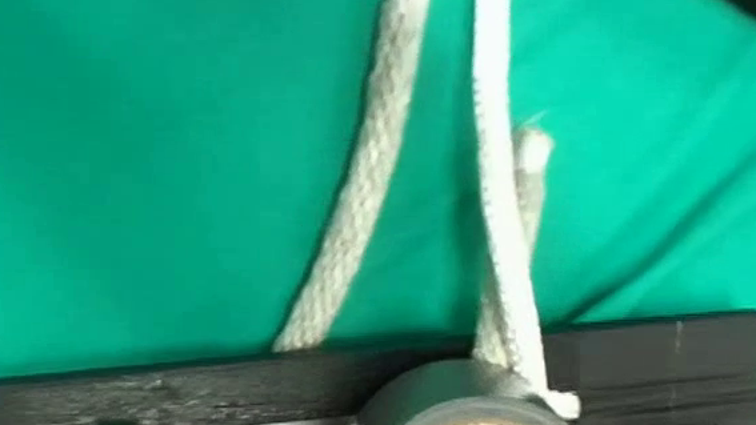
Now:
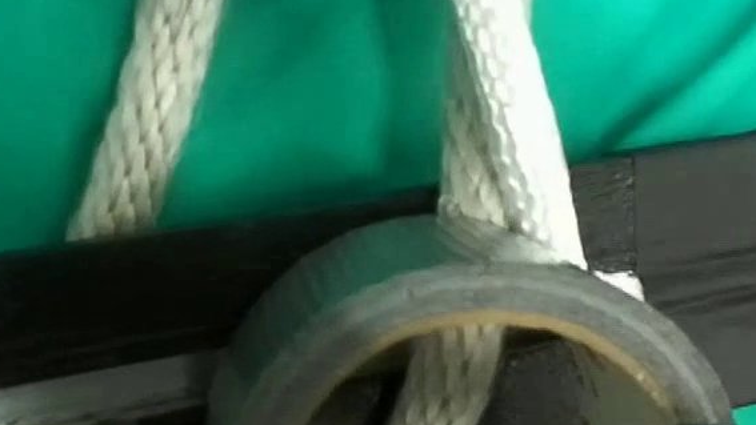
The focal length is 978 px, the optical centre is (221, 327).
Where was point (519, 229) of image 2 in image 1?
[513, 371]
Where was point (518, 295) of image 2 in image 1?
[507, 413]
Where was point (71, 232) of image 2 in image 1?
[276, 346]
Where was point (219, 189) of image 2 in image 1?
[354, 326]
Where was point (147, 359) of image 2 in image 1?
[314, 417]
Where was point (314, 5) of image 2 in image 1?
[415, 234]
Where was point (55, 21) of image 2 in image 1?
[281, 235]
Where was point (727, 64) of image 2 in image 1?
[643, 277]
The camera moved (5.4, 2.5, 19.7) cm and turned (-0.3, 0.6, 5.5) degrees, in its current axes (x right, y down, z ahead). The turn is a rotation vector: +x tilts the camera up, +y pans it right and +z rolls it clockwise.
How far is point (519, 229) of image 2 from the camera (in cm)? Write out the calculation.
Same point in image 1: (513, 371)
Lens distortion: small
Corrected for the turn = (513, 371) rotated by (0.3, -0.6, -5.5) degrees = (504, 338)
Shift in y = 338 - 229 = 109 px
Pixels from centre = 338 - 327 = 11 px
Depth = (focal length * move down - pixels from centre * move ahead) / shift = (978 * 2.5 - 11 * 19.7) / 109 = (2445 - 216.7) / 109 = 2228.3 / 109 = 20.4 cm
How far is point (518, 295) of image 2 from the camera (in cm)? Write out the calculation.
Same point in image 1: (507, 413)
Lens distortion: small
Corrected for the turn = (507, 413) rotated by (0.3, -0.6, -5.5) degrees = (502, 380)
Shift in y = 380 - 295 = 85 px
Pixels from centre = 380 - 327 = 53 px
Depth = (focal length * move down - pixels from centre * move ahead) / shift = (978 * 2.5 - 53 * 19.7) / 85 = (2445 - 1044.1) / 85 = 1400.9 / 85 = 16.5 cm
